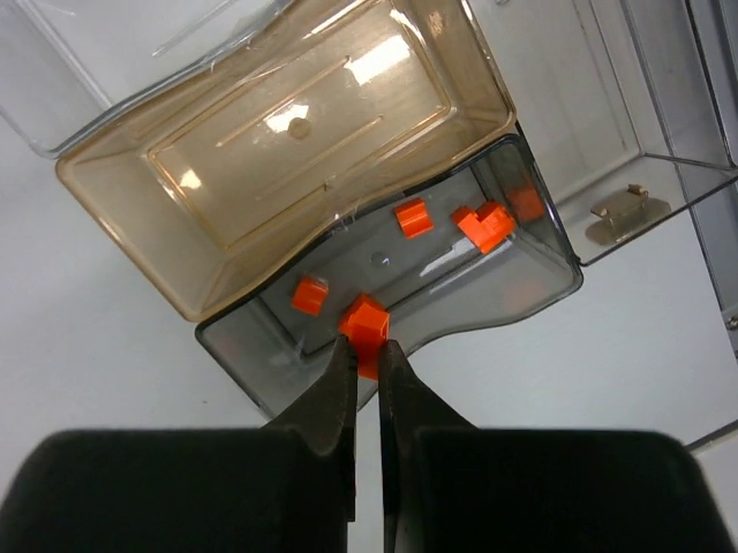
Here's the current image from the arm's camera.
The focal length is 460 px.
how far between the point at 364,524 and the point at 450,220
1) 9.3 inches 2) 3.0 inches 3) 16.5 inches 4) 5.3 inches
1) 9.3 inches
I want to know how far the point at 364,524 is from the camera.
1) 28.8 inches 2) 13.2 inches
2) 13.2 inches
Find the distance between the point at 607,179 and the camera.
1) 2.2 inches 2) 9.7 inches 3) 3.6 inches 4) 5.9 inches
2) 9.7 inches
In three-dimensional space, how far apart are the point at 517,365 and the point at 721,218?
1) 3.1 inches 2) 6.3 inches 3) 1.5 inches 4) 0.7 inches
2) 6.3 inches
